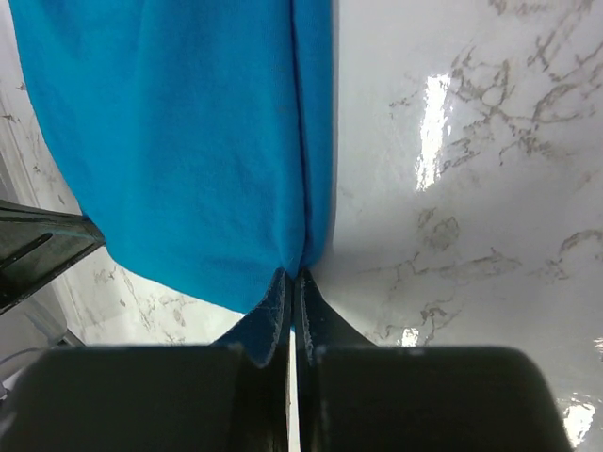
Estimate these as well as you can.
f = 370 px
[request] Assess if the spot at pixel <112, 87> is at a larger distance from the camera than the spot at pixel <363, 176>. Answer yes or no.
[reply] Yes
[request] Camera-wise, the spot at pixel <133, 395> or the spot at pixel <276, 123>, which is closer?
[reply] spot at pixel <133, 395>
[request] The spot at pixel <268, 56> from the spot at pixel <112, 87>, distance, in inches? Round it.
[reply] 4
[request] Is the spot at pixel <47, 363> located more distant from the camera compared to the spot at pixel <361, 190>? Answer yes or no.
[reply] No
